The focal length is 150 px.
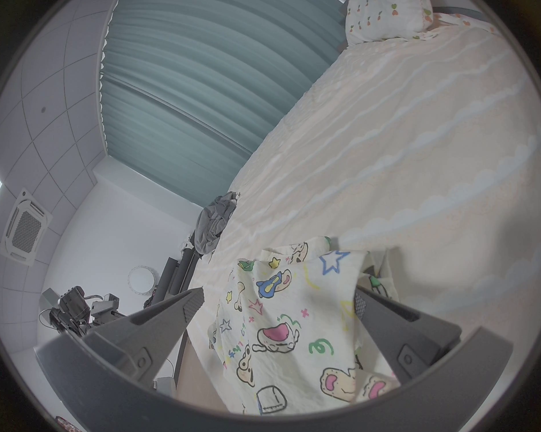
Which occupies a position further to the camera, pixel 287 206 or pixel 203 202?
pixel 203 202

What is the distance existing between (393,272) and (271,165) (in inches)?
20.58

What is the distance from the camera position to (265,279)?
184mm

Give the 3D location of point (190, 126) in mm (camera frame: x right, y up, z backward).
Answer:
(-905, 1010, -1399)

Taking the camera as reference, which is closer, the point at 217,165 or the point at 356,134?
the point at 356,134

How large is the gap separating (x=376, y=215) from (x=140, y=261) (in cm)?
308.7

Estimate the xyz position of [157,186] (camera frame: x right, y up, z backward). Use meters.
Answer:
(-2.083, 0.548, -2.309)

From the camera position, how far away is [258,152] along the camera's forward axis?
41.04 inches

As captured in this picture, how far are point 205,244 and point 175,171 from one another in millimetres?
1902

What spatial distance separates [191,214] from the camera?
2543 millimetres

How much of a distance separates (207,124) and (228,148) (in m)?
0.366

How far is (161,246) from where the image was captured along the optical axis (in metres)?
2.221

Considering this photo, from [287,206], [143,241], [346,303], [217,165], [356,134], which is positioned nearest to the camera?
[346,303]

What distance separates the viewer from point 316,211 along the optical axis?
0.219 m

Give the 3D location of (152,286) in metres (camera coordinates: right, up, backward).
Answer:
(-2.048, -1.232, -1.991)

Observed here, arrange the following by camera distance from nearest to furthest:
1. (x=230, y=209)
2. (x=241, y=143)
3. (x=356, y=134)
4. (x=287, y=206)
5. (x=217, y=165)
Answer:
(x=356, y=134)
(x=287, y=206)
(x=230, y=209)
(x=241, y=143)
(x=217, y=165)

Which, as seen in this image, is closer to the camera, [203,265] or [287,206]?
[287,206]

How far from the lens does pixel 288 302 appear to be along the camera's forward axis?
0.128 meters

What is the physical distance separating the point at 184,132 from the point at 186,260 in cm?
194.6

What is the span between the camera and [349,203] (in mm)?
171

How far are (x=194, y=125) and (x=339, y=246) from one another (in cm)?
186.4

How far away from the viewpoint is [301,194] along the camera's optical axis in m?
0.280

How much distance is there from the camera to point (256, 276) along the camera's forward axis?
0.203 m
